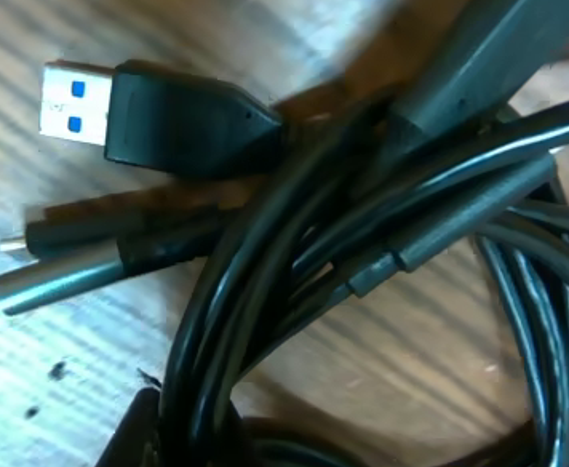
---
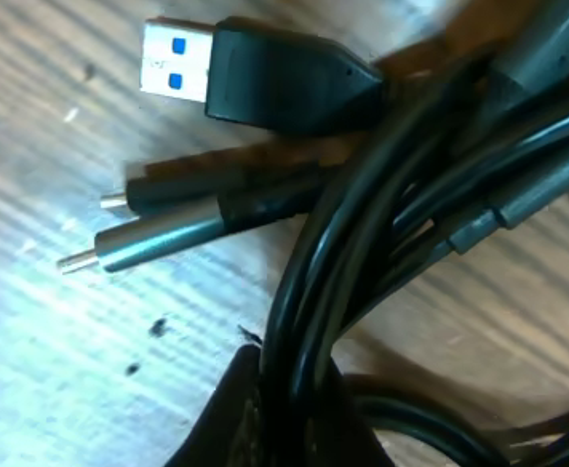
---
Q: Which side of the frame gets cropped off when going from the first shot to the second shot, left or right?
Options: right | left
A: right
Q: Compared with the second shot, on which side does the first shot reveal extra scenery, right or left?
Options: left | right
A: right
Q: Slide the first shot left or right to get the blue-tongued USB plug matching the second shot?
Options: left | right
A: right
